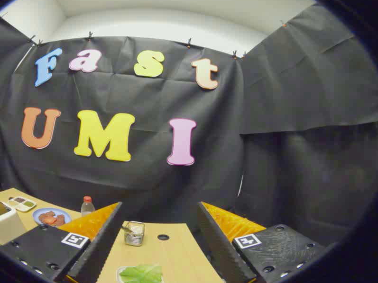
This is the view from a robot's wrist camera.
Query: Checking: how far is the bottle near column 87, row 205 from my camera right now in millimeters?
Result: 442 millimetres, roughly.
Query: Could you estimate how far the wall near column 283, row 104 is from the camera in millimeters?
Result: That's 700 millimetres.
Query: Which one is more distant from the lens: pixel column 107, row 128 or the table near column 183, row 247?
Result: It would be pixel column 107, row 128.
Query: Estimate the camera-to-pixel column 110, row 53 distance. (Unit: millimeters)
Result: The depth is 794 millimetres.
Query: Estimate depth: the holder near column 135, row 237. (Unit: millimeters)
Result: Somewhere near 468 millimetres.
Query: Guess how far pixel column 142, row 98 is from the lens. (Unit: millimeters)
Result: Close to 855 millimetres.
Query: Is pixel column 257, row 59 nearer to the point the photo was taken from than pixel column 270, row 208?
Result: no
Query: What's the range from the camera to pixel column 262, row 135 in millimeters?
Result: 838 millimetres, roughly.
